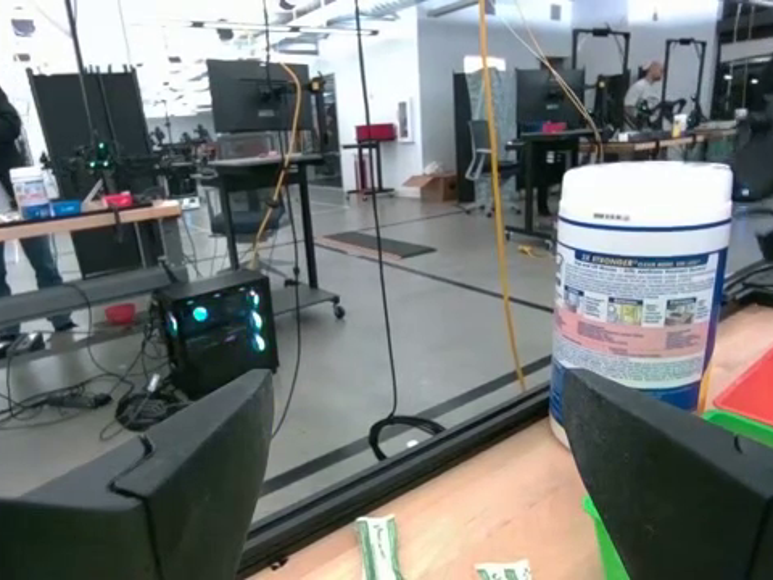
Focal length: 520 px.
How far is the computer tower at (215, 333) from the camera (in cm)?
192.3
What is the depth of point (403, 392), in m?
1.889
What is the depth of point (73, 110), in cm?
208.2
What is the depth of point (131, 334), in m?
2.419
